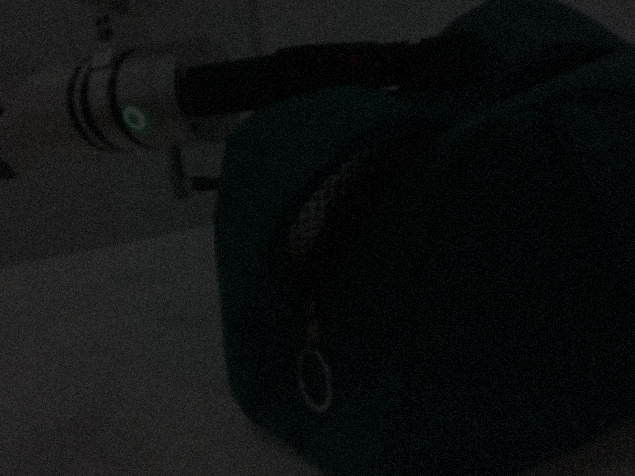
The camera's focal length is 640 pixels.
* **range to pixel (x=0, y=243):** 126 cm.
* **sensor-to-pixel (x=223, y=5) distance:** 122 cm.
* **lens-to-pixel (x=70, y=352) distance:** 47 cm.
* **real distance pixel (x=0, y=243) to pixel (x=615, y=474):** 122 cm.
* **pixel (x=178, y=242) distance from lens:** 69 cm.
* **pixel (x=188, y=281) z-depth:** 59 cm.
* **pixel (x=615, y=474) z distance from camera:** 31 cm.
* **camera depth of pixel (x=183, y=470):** 34 cm.
